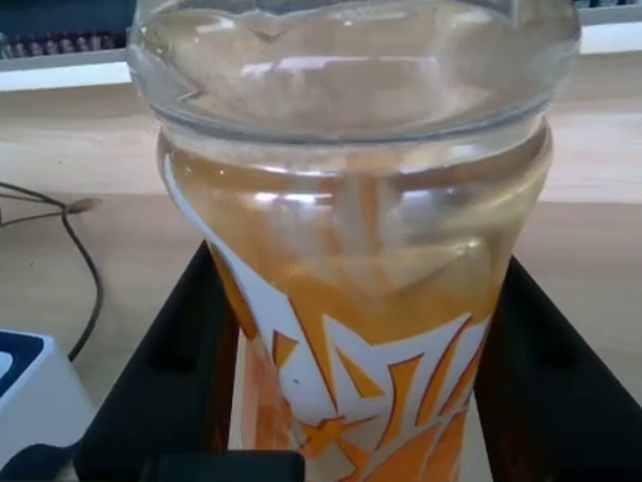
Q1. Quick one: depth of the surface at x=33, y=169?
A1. Around 65.6 centimetres

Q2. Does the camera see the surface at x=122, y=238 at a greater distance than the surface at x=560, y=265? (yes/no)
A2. Yes

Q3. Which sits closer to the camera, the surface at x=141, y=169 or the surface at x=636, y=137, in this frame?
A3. The surface at x=636, y=137

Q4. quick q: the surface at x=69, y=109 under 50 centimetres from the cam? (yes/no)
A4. No

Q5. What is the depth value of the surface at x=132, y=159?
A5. Around 60.5 centimetres

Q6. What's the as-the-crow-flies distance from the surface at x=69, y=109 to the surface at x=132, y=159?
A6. Around 9.9 centimetres

